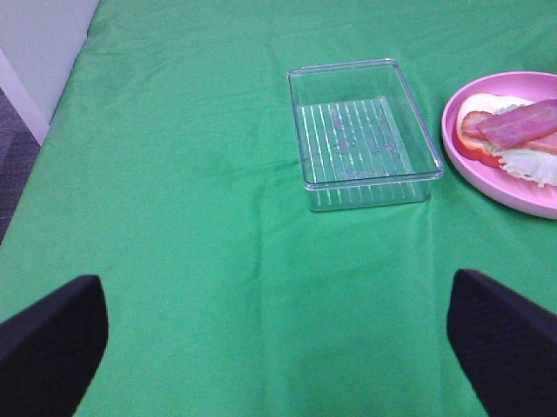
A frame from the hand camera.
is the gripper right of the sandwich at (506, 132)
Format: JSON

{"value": false}

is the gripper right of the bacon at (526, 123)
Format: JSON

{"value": false}

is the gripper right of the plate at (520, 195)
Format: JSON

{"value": false}

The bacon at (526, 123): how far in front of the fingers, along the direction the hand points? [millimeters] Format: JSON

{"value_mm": 333}

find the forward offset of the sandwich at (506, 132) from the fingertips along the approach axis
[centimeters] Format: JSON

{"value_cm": 33.5}

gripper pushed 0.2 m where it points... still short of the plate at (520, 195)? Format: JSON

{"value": true}

